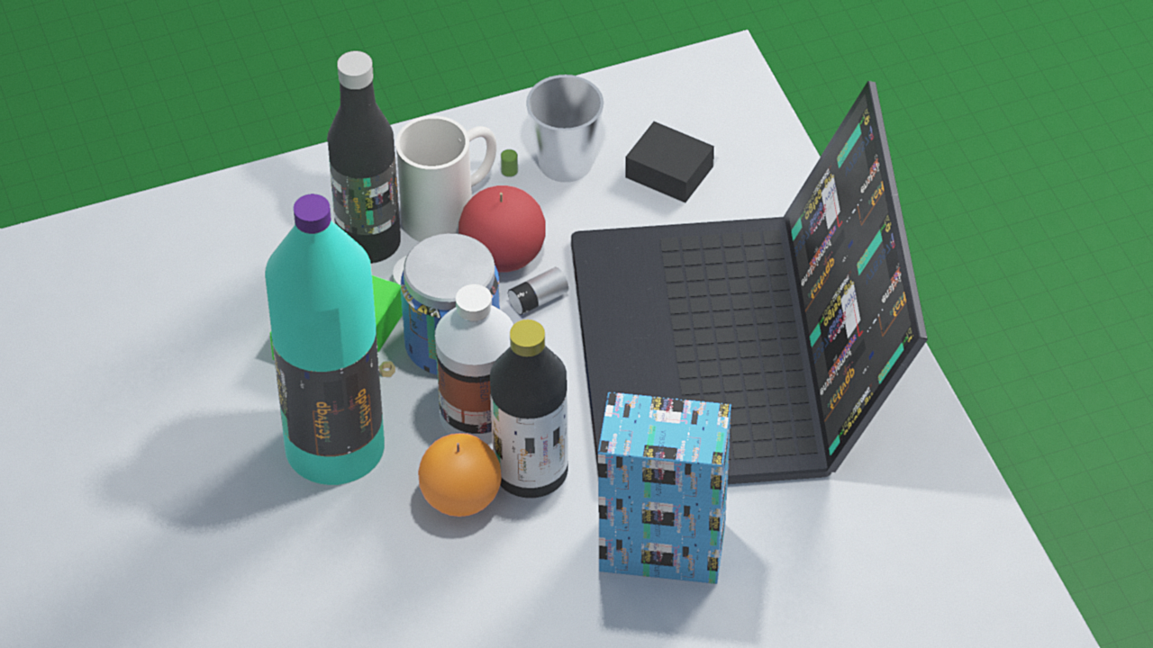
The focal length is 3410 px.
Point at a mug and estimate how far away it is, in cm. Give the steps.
Position in the image: (437, 174)
Endpoints: (446, 118), (446, 233)
Size in the image = 233 − 118 = 115 px
Physical size ≈ 10.6 cm
Depth = focal length × physical size / size in the image = 3410 × 10.6 / 115 = 314.3 cm
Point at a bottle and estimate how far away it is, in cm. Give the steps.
Position in the image: (530, 413)
Endpoints: (491, 409), (567, 408)
Size in the image = √((567 − 491)² + (409 − 408)²) = 76 px
Physical size ≈ 6.4 cm
Depth = focal length × physical size / size in the image = 3410 × 6.4 / 76 = 287.2 cm
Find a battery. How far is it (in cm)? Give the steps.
Position in the image: (538, 290)
Endpoints: (511, 304), (565, 277)
Size in the image = √((565 − 511)² + (304 − 277)²) = 60 px
Physical size ≈ 5.5 cm
Depth = focal length × physical size / size in the image = 3410 × 5.5 / 60 = 312.6 cm
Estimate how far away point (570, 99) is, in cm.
319.7
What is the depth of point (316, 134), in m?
4.458
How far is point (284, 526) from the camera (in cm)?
294.3
